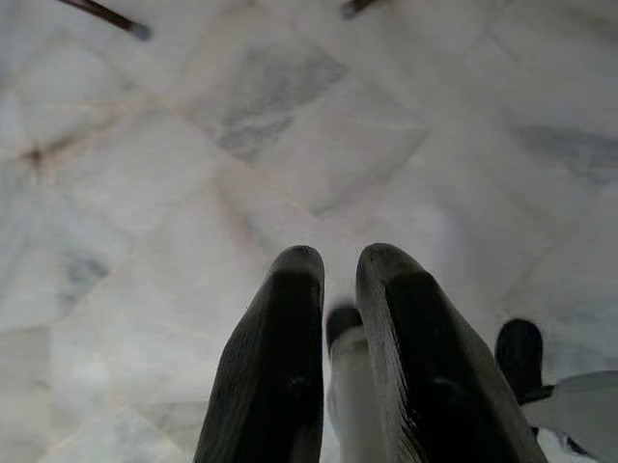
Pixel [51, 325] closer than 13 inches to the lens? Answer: No
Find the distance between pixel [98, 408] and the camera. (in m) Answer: Somewhere near 0.695 meters.
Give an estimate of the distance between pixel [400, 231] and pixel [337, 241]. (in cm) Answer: Just about 10.9 centimeters.
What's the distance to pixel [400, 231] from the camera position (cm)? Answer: Depth: 67.3 centimeters.
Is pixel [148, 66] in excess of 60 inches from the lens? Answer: No
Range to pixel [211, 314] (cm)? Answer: It's about 69.0 centimeters away.
